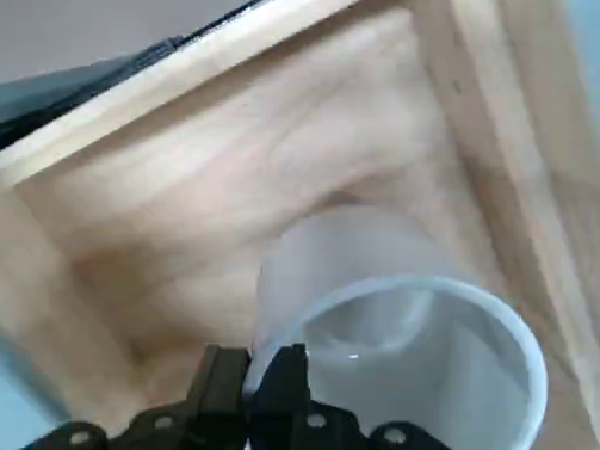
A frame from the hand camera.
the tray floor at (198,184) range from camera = 0.295m
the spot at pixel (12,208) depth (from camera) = 0.280m
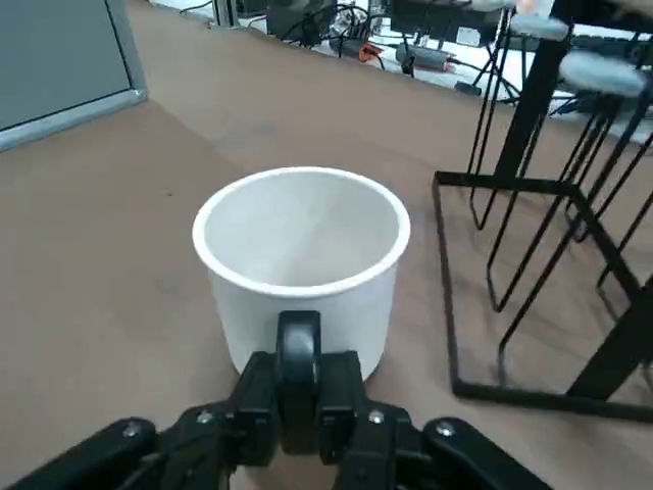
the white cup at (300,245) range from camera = 0.215m
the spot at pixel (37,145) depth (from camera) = 0.432m
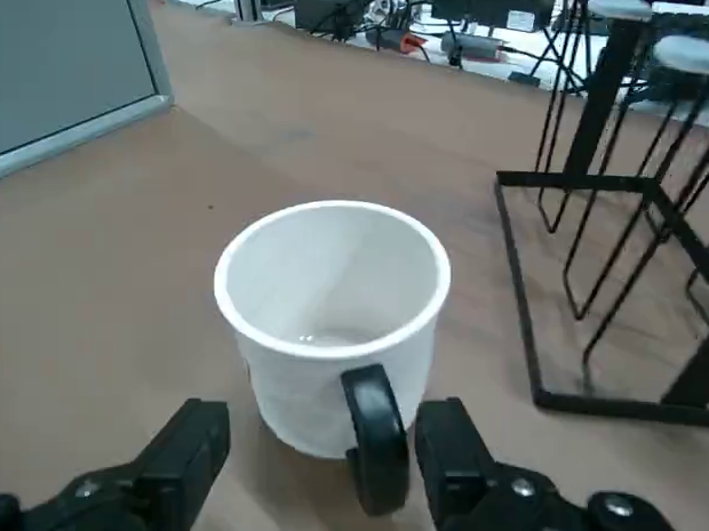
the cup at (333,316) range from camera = 0.245m
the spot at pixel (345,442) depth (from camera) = 0.178m
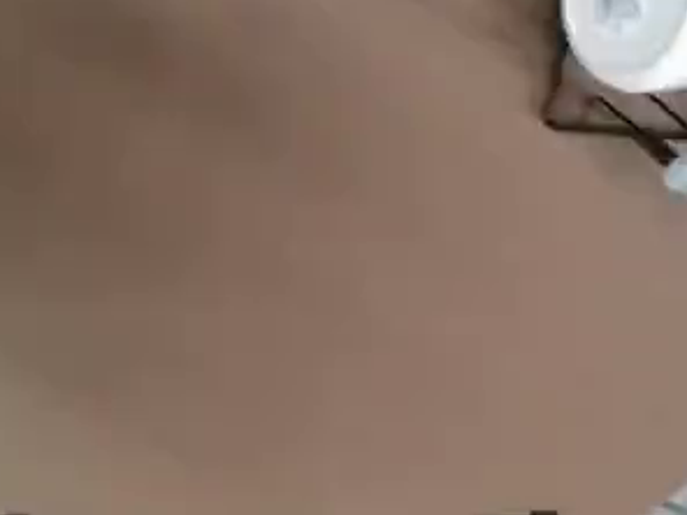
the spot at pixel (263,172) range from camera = 0.580m
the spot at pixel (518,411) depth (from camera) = 0.705m
